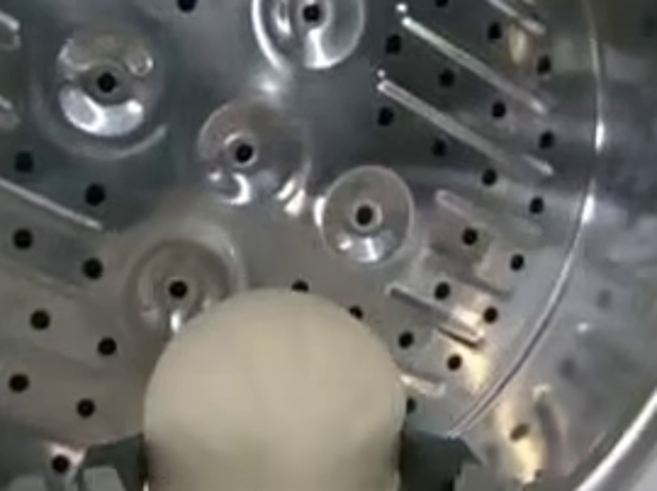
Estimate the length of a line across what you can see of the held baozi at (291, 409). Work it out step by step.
Actual span ≈ 7.2 cm
Endpoints: (144, 408), (404, 411)
Span in pixels = sqrt((404 - 144)^2 + (411 - 408)^2) = 260 px
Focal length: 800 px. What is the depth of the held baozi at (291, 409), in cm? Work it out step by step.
Distance from the camera = focal length * actual span / span in pixels = 800 * 7.2 / 260 = 22.2 cm
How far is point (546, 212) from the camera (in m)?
0.310
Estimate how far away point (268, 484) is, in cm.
20.7
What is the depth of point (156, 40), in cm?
25.8
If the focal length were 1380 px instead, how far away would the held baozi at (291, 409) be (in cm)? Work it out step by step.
Distance from the camera = focal length * actual span / span in pixels = 1380 * 7.2 / 260 = 38.2 cm
